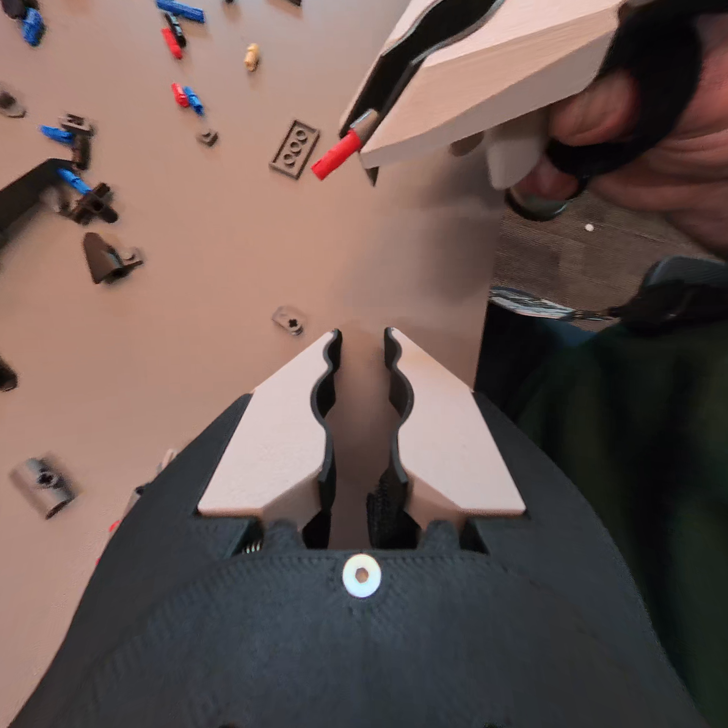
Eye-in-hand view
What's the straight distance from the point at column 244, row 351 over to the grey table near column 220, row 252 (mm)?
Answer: 53 mm
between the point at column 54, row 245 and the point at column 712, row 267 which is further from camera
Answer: the point at column 712, row 267
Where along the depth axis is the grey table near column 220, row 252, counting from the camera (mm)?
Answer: 156 mm
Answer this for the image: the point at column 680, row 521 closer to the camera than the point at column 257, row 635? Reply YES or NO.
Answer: NO
